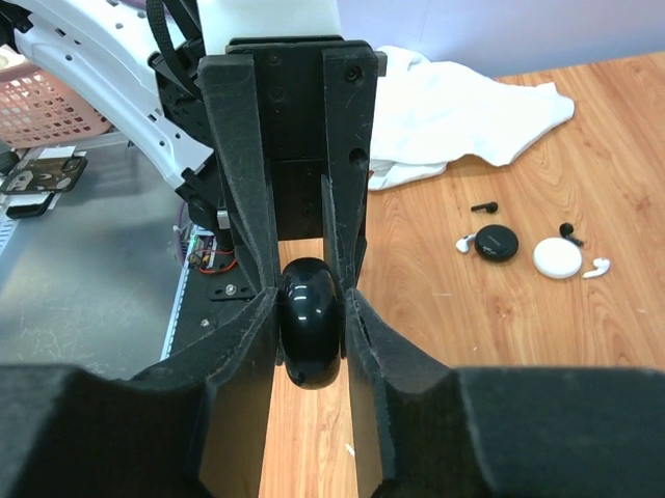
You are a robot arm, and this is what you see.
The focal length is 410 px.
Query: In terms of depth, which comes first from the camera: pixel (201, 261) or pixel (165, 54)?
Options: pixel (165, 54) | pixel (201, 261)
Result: pixel (165, 54)
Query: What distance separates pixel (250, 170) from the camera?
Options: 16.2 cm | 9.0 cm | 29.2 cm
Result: 16.2 cm
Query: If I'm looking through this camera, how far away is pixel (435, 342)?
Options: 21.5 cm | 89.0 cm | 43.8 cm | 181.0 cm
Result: 43.8 cm
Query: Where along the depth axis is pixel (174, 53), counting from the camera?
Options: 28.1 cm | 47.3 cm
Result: 28.1 cm
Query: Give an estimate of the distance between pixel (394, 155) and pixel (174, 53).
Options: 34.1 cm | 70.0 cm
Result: 34.1 cm
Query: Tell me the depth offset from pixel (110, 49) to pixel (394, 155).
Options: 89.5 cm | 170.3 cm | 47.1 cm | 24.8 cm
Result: 24.8 cm
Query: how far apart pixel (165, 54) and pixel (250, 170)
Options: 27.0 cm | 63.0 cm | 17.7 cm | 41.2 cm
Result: 17.7 cm
